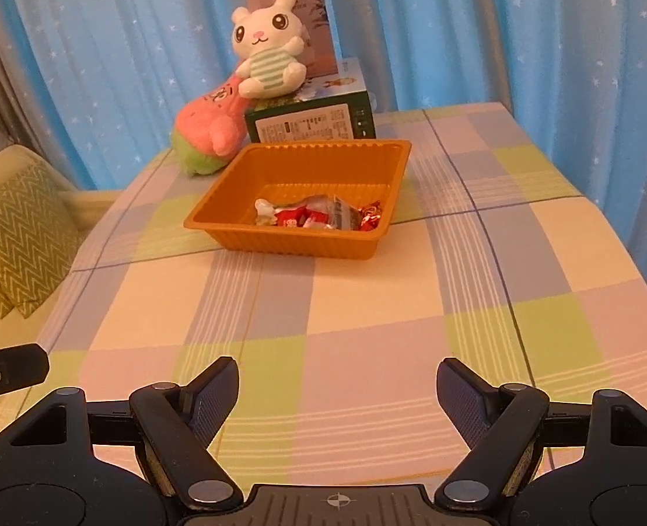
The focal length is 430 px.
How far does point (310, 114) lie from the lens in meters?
0.668

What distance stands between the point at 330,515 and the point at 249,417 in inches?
14.46

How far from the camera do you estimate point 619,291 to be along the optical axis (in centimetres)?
40.0

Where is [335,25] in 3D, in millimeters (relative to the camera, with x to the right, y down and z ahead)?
(22, -499, 821)

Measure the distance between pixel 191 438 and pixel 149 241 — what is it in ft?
2.157

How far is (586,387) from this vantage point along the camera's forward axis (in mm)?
333

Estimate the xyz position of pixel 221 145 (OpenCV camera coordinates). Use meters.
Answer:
(-0.179, -0.205, 0.730)

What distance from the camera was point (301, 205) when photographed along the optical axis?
0.591 m

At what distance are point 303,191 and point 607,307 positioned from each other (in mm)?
465

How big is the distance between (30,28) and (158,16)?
60.2 centimetres

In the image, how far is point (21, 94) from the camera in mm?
1229

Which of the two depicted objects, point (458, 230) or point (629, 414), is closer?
point (629, 414)

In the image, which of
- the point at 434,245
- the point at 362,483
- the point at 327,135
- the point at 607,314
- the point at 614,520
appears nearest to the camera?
the point at 614,520

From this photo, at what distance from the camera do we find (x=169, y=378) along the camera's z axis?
45.0 centimetres

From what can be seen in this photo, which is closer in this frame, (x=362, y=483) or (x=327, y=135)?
(x=362, y=483)

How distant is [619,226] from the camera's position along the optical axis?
99.3cm

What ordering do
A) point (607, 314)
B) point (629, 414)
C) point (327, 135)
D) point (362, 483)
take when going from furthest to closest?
point (327, 135), point (607, 314), point (362, 483), point (629, 414)

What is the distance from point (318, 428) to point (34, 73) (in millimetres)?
1565

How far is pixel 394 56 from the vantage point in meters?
0.890

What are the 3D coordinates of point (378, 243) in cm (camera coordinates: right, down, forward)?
(7.1, -2.5, 55.5)

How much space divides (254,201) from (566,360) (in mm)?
504

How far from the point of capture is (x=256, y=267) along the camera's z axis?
0.568 metres

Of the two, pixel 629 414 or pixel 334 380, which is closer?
pixel 629 414
